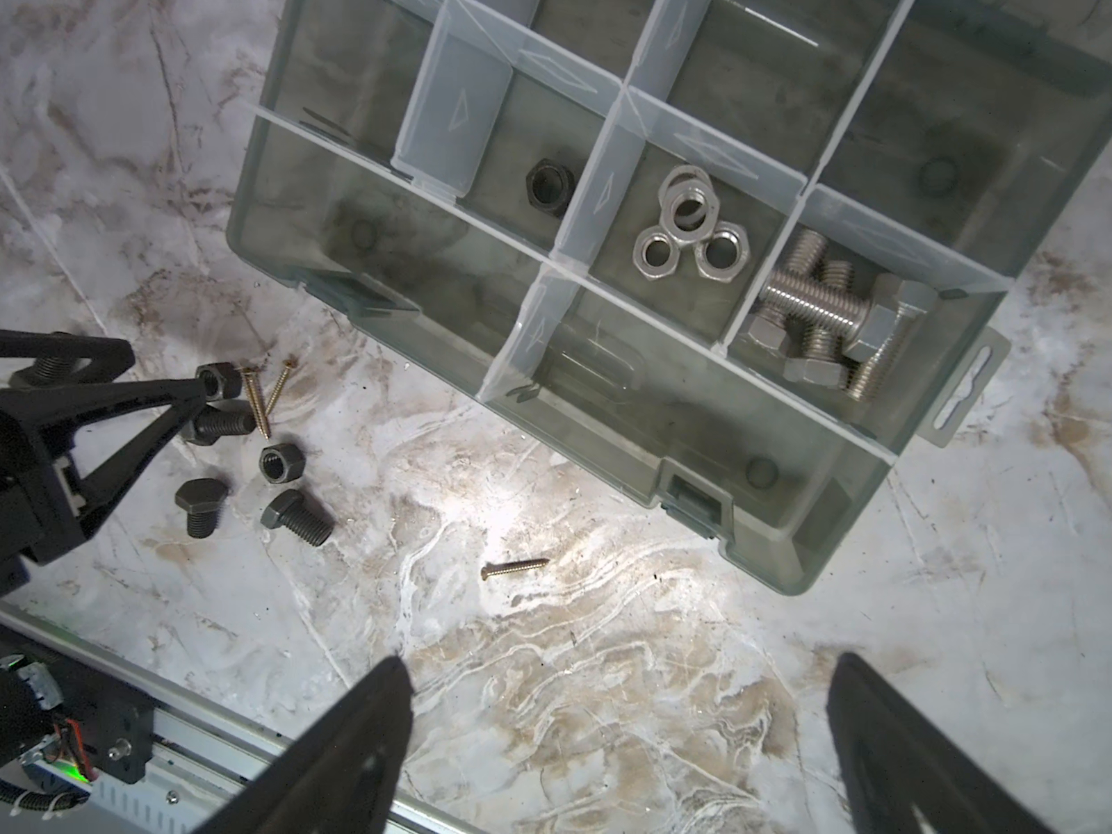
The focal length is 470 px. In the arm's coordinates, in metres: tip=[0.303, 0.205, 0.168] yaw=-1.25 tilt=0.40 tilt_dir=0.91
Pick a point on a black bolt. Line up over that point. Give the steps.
Black bolt: pixel (285, 513)
Spot straight below the gripper: (675, 508)
Gap right in the image ~ -0.231 m
Gap up in the image ~ -0.028 m
Image right, in the arm's axes = (cos(yaw), sin(yaw)) = (cos(-1.25), sin(-1.25)) = (0.315, -0.949)
Image up, in the arm's axes = (-sin(yaw), cos(yaw)) = (0.949, 0.315)
Move = gap right * image right + gap up * image up = -0.231 * (0.315, -0.949) + (-0.028) * (0.949, 0.315) = (-0.099, 0.210) m
New position = tip + move = (0.303, 0.205) + (-0.099, 0.210) = (0.204, 0.415) m
Length of the move = sqrt((-0.099)**2 + 0.210**2) = 0.232 m
Lined up to begin with (within 0.02 m)? 0.232 >= 0.02, so no
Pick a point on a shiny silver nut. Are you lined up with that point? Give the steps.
Shiny silver nut: pixel (689, 195)
Spot straight below the gripper: (675, 508)
Gap right in the image ~ 0.002 m
Gap up in the image ~ 0.121 m
Image right, in the arm's axes = (cos(yaw), sin(yaw)) = (cos(-1.25), sin(-1.25)) = (0.315, -0.949)
Image up, in the arm's axes = (-sin(yaw), cos(yaw)) = (0.949, 0.315)
Move = gap right * image right + gap up * image up = 0.002 * (0.315, -0.949) + 0.121 * (0.949, 0.315) = (0.115, 0.036) m
New position = tip + move = (0.303, 0.205) + (0.115, 0.036) = (0.418, 0.241) m
Length of the move = sqrt(0.115**2 + 0.036**2) = 0.121 m
Lined up (within 0.02 m)? 0.121 >= 0.02, so no
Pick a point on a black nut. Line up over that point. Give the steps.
Black nut: pixel (281, 459)
Spot straight below the gripper: (675, 508)
Gap right in the image ~ -0.235 m
Gap up in the image ~ 0.002 m
Image right, in the arm's axes = (cos(yaw), sin(yaw)) = (cos(-1.25), sin(-1.25)) = (0.315, -0.949)
Image up, in the arm's axes = (-sin(yaw), cos(yaw)) = (0.949, 0.315)
Move = gap right * image right + gap up * image up = -0.235 * (0.315, -0.949) + 0.002 * (0.949, 0.315) = (-0.072, 0.224) m
New position = tip + move = (0.303, 0.205) + (-0.072, 0.224) = (0.231, 0.429) m
Length of the move = sqrt((-0.072)**2 + 0.224**2) = 0.235 m
Lined up to begin with (within 0.02 m)? 0.235 >= 0.02, so no
